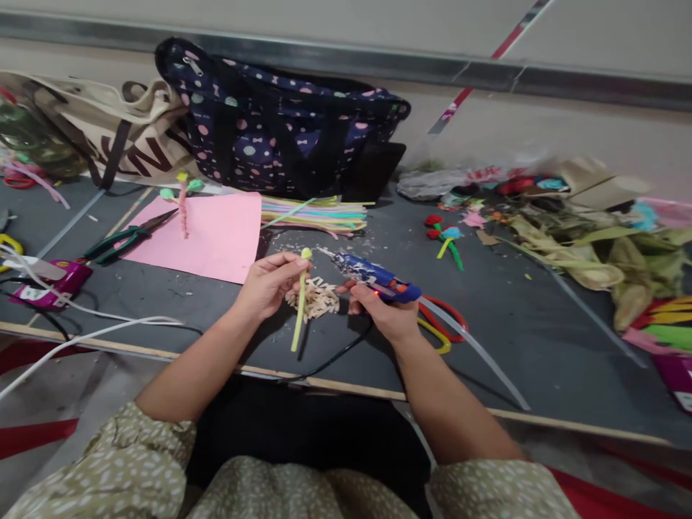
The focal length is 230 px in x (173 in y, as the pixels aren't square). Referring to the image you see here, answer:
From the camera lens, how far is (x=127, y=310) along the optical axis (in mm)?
286

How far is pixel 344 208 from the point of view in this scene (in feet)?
1.568

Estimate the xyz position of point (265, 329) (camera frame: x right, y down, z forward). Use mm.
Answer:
(-123, 143, 330)

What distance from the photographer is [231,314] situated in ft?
0.831

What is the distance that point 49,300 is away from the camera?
0.795ft

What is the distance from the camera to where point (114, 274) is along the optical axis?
31.0 centimetres

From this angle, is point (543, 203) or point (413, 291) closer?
point (413, 291)

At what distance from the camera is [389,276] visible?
261 mm

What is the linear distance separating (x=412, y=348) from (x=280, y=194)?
0.456 m

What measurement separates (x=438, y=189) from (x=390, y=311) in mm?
432

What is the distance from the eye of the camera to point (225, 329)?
0.250m

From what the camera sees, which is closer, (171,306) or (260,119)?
(171,306)

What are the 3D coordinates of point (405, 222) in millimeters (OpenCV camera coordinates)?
(123, -109, 553)

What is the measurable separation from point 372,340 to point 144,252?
44.5cm

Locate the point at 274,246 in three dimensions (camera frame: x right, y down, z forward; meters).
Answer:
(-0.138, -0.034, 0.422)

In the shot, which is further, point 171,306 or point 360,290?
point 171,306

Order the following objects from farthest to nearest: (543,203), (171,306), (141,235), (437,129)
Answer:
(543,203)
(437,129)
(141,235)
(171,306)

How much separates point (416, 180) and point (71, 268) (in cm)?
72.4

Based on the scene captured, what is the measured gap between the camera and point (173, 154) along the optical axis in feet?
1.315

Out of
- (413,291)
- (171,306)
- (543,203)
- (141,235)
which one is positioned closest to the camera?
(413,291)

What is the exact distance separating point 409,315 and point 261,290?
6.88 inches

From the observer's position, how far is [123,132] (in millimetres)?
337

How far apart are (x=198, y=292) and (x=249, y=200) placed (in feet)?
0.754
